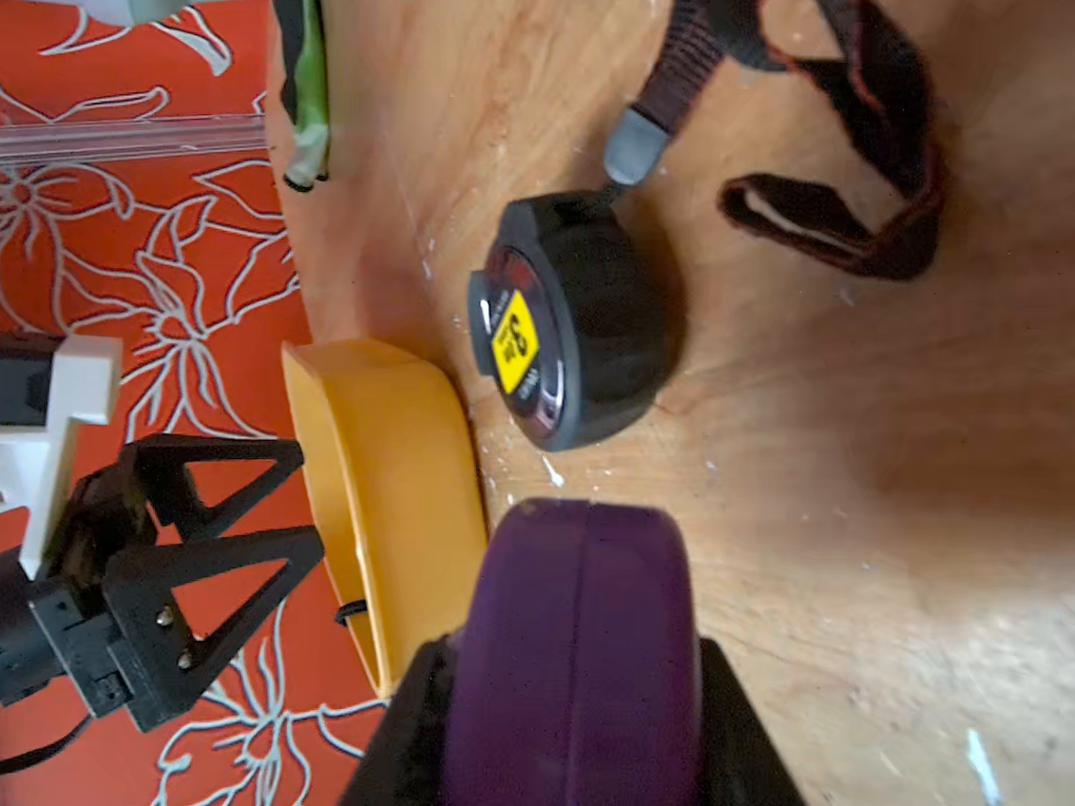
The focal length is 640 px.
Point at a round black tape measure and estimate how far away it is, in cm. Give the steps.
Location: (568, 315)
Endpoints: (506, 207), (618, 429)
Size in the image = sqrt((618 - 506)^2 + (429 - 207)^2) = 249 px
Actual size: about 6.0 cm
Depth = focal length * actual size / size in the image = 640 * 6.0 / 249 = 15.4 cm
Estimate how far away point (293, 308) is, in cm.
89.5
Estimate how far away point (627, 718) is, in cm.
7.0
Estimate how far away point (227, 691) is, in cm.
76.0
